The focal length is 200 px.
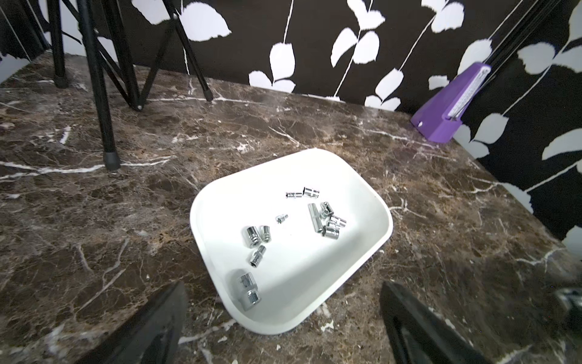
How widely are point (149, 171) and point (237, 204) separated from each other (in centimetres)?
14.3

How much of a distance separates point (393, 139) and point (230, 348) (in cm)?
57.2

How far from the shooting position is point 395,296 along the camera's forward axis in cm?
8.5

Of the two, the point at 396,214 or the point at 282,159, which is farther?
the point at 396,214

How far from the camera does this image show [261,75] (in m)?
0.57

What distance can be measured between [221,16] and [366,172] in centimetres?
45.9

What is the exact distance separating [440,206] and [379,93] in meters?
0.39

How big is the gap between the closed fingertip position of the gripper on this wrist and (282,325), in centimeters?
9.5

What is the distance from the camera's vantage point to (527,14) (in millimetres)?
544

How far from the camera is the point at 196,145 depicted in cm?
36.6

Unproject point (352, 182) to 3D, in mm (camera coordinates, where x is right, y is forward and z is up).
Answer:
(105, 320, -8)

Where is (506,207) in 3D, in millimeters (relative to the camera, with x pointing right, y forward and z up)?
(537, 493, -71)

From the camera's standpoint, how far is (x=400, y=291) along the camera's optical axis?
8.4cm

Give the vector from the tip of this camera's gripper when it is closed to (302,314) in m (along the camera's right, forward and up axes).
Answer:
(0.014, 0.079, -0.060)

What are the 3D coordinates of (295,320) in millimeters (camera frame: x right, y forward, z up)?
(8, 170, -112)

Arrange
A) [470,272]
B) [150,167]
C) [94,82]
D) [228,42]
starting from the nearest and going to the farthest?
[94,82], [150,167], [470,272], [228,42]

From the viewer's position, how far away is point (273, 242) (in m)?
0.28

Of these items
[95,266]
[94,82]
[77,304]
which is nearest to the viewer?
[77,304]

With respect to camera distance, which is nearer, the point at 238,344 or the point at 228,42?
the point at 238,344

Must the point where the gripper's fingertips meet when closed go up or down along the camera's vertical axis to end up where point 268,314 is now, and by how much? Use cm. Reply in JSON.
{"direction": "down", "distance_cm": 9.1}

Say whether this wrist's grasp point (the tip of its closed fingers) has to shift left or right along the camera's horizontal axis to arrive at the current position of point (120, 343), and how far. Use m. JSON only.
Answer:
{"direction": "left", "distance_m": 0.049}

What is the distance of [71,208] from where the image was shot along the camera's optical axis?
0.809 ft

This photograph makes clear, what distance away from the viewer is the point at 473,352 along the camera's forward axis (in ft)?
0.19

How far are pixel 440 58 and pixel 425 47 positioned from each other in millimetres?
74

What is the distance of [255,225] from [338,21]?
1.653 ft

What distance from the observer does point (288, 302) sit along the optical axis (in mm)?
236
